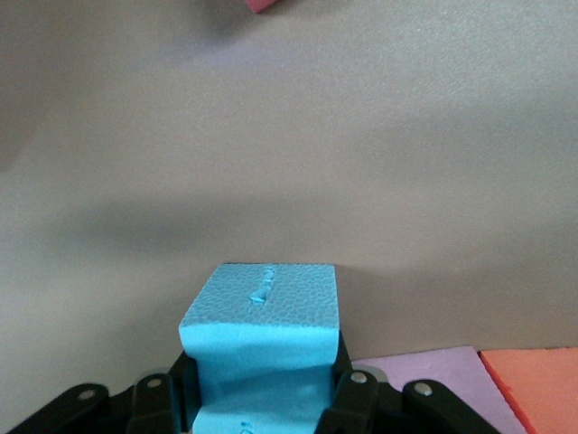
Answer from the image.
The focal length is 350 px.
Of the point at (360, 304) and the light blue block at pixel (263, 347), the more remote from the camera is the point at (360, 304).
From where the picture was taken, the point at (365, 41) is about 15 cm away.
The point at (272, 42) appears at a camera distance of 15 cm.
